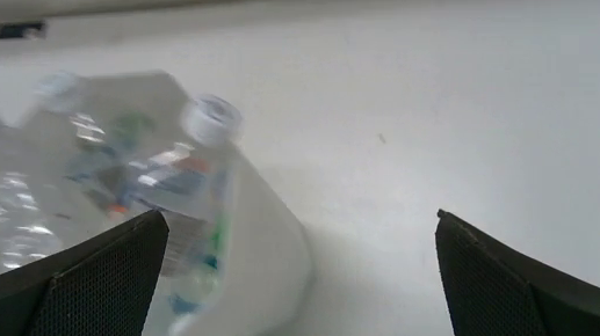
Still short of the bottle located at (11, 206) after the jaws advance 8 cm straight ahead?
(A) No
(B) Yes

(B)

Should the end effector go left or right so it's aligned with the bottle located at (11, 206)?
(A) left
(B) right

(A)

